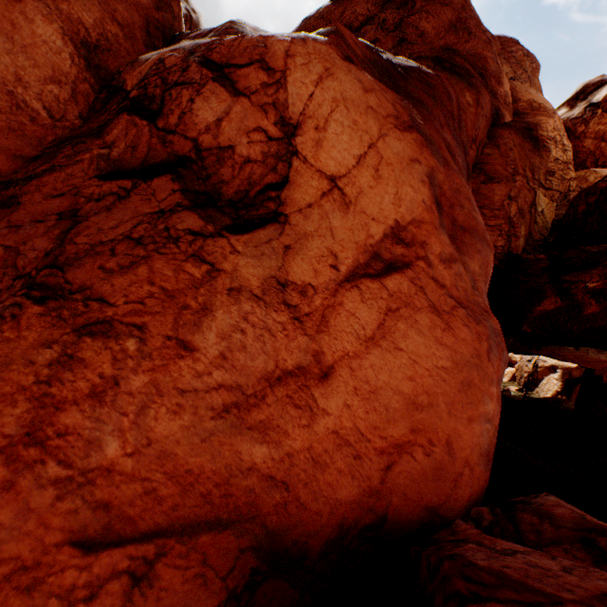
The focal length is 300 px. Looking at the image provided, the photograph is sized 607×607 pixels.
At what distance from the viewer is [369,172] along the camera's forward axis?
7754 millimetres

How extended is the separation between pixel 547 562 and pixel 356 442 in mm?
3358

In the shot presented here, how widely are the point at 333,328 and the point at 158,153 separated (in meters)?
6.28

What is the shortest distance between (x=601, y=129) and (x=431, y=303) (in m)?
34.2

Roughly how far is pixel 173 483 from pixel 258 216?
5.53 metres

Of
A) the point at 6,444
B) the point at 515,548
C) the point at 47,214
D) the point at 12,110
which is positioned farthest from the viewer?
the point at 12,110

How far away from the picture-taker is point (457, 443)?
24.2ft

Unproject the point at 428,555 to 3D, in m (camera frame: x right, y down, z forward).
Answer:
(2.27, 4.58, 5.52)

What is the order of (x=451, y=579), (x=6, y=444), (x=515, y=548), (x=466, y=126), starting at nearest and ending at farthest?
(x=6, y=444) → (x=451, y=579) → (x=515, y=548) → (x=466, y=126)

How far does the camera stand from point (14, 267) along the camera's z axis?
5.86 m

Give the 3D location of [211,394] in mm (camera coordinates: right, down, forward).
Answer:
(-1617, 1601, 5363)

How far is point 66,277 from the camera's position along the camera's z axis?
17.9 feet

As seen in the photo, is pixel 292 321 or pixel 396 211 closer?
pixel 292 321

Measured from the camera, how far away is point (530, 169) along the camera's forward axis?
824 inches

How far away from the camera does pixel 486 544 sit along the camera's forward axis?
5.45 m

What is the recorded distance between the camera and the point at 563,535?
21.8ft

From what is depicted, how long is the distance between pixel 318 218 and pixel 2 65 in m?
9.31

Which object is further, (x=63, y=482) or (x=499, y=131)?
(x=499, y=131)

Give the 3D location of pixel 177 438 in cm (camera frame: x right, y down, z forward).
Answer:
(-208, 224, 502)

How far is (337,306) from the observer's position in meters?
6.47

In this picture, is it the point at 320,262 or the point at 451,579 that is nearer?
the point at 451,579

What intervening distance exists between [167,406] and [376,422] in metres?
4.13

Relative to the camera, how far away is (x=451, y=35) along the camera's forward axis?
19.7 meters
